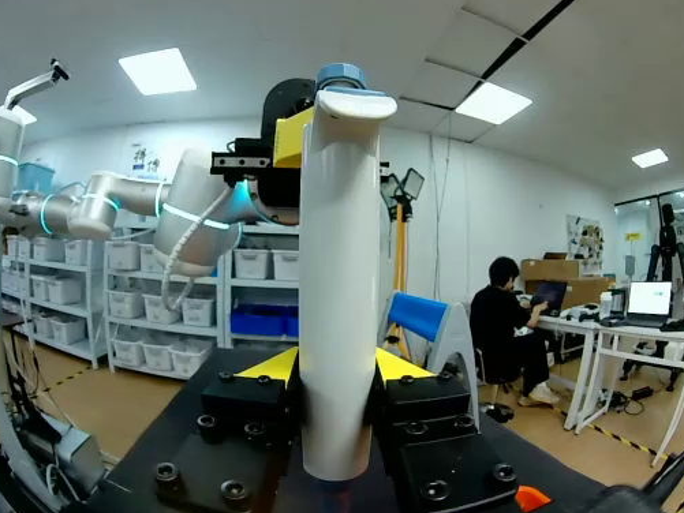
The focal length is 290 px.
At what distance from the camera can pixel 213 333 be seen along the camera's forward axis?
2.076 metres

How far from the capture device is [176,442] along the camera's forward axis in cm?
36.4

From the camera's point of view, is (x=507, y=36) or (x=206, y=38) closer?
(x=507, y=36)

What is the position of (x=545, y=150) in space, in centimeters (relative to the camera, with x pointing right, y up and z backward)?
(273.6, 138.4, -296.3)

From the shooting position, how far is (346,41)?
162.7cm

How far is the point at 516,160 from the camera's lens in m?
3.230

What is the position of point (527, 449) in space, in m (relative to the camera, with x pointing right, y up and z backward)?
(0.325, -0.342, -0.340)

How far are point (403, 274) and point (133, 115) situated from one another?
330.1 centimetres

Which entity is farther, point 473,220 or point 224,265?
point 473,220

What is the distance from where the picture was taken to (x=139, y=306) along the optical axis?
2.063 meters

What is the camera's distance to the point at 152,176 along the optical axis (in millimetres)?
2491

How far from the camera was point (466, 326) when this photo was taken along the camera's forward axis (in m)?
0.420

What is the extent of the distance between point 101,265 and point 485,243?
4168mm

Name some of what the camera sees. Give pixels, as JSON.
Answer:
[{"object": "white pipette", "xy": [339, 283]}]

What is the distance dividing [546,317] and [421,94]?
6.972ft

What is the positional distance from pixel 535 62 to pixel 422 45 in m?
0.950

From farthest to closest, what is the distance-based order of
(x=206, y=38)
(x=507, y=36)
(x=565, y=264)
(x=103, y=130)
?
(x=565, y=264) > (x=103, y=130) > (x=206, y=38) > (x=507, y=36)

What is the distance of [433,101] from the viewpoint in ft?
7.693
